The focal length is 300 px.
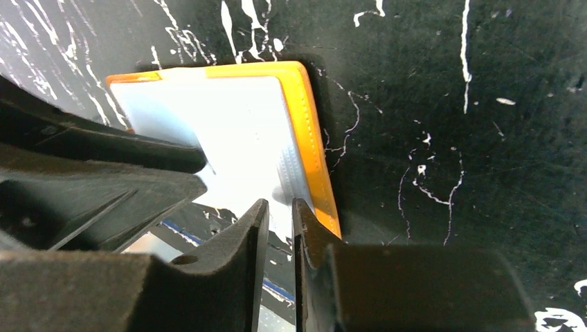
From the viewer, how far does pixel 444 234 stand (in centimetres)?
12.4

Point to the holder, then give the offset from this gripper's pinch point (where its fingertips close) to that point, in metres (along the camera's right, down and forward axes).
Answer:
(311, 152), offset (0.016, -0.025, -0.015)

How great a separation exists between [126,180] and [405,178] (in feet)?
0.432

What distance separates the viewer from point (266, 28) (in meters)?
0.116

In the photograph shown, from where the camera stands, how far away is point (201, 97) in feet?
0.508

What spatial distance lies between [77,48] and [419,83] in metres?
0.249

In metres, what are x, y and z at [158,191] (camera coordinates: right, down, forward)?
(-0.072, 0.012, 0.158)

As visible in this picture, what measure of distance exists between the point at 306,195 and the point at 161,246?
367mm

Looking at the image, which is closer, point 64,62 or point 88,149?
point 88,149

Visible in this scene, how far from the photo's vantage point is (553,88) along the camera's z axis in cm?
7.6

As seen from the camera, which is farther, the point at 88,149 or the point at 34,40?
the point at 34,40

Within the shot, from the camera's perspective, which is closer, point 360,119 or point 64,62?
point 360,119

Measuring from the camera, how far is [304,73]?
115mm

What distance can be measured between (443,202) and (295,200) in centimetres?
6.3

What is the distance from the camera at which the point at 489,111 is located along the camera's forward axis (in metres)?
0.088

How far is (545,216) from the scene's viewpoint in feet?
0.315

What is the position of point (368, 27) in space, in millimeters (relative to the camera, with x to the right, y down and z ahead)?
(23, -45, 94)

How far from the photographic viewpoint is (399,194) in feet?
0.412
